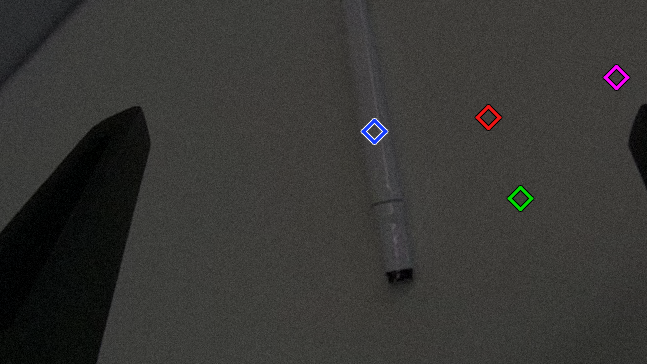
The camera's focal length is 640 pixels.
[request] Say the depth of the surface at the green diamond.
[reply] Approximately 30.0 centimetres
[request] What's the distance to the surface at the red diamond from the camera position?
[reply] Approximately 31.4 centimetres
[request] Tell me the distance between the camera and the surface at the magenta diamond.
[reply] Approximately 30.1 centimetres
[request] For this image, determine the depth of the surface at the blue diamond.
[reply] Approximately 32.5 centimetres
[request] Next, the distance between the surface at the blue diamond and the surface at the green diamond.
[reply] Approximately 7.9 centimetres
